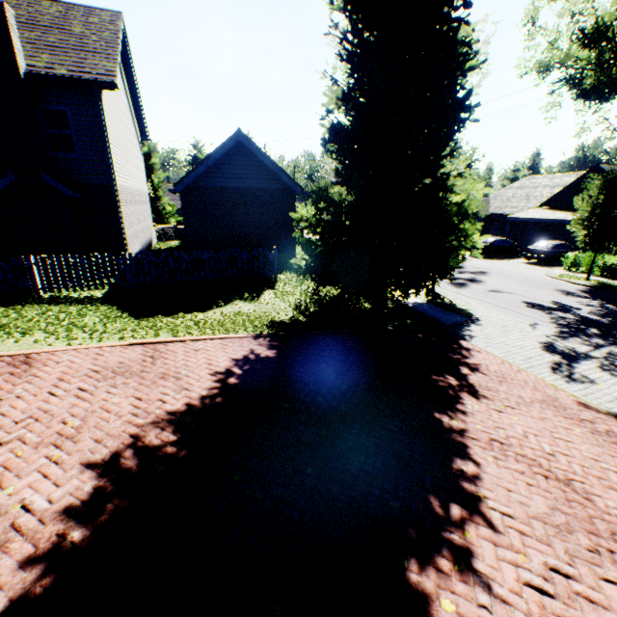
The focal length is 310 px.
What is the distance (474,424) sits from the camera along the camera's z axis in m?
5.83

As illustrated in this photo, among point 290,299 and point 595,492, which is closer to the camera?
point 595,492

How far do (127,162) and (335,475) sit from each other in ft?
56.1

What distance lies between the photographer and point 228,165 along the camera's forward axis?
13547mm

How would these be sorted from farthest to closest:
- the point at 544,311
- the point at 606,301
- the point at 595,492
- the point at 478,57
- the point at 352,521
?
the point at 606,301 > the point at 544,311 > the point at 478,57 > the point at 595,492 > the point at 352,521

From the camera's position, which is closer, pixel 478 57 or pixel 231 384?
pixel 231 384

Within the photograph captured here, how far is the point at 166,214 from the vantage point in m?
37.2

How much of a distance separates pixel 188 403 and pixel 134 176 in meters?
15.9

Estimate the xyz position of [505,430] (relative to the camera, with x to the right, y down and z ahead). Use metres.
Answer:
(3.68, 2.28, 5.76)

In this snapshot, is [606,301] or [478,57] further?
[606,301]

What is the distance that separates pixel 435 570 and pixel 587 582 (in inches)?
65.3

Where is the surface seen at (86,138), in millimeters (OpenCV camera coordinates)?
(-8391, -6425, 11648)

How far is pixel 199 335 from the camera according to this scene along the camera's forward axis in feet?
28.1

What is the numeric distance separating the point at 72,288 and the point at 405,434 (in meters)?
11.8

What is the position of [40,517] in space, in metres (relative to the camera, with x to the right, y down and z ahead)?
(-2.90, 2.27, 3.35)

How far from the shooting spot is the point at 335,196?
27.4 metres

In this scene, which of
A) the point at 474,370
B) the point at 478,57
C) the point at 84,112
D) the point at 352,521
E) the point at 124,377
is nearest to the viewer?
the point at 352,521

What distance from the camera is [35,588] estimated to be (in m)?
2.74

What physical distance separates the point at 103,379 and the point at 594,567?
7759mm

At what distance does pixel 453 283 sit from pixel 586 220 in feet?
26.8

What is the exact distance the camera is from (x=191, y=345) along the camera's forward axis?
7.76 metres

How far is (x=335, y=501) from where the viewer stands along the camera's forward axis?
387 cm

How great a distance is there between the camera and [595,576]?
3363 mm
